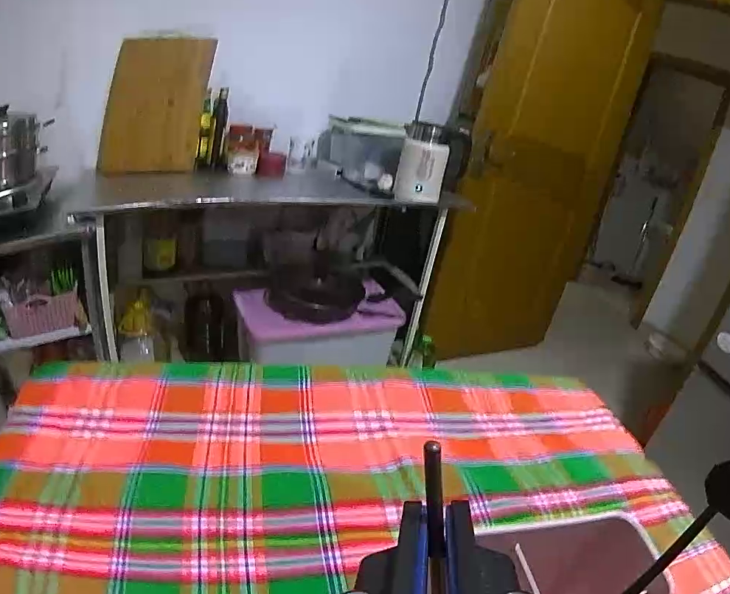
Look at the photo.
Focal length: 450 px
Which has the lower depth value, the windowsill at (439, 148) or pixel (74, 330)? This image doesn't seem to have a windowsill in it.
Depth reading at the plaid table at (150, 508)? 0.30 m
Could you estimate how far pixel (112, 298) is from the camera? 1.24 m
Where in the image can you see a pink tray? (593, 560)
